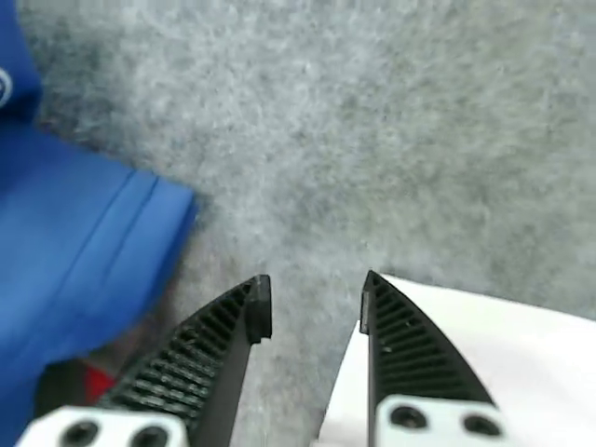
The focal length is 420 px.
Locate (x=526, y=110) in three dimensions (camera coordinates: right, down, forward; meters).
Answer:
(0.071, -0.033, 0.127)

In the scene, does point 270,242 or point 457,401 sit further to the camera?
point 270,242

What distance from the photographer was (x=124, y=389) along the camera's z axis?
0.083 metres

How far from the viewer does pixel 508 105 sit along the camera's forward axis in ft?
0.416

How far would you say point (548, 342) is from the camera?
150 millimetres

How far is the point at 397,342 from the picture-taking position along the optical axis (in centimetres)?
9.5

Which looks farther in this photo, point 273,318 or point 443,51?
point 273,318

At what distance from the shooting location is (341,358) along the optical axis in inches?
6.04

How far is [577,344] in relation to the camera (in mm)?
150

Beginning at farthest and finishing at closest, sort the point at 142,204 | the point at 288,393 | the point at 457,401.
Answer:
1. the point at 288,393
2. the point at 142,204
3. the point at 457,401

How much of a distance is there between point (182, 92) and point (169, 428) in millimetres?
91

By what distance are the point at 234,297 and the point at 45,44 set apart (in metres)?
0.090

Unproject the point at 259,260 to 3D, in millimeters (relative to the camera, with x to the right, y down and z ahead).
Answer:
(-10, 14, 141)

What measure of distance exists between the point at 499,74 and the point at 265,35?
0.226 feet

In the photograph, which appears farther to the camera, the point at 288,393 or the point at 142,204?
the point at 288,393

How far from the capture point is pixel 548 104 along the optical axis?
4.99 inches

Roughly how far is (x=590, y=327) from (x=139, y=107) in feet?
0.549

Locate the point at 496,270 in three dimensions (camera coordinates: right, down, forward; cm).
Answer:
(7.0, 1.7, 14.3)

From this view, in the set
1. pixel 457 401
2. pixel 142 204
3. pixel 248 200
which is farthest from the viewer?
pixel 248 200

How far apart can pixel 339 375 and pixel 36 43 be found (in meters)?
0.144

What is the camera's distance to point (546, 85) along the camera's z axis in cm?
12.5

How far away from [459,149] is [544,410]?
105mm

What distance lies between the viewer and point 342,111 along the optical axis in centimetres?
12.7
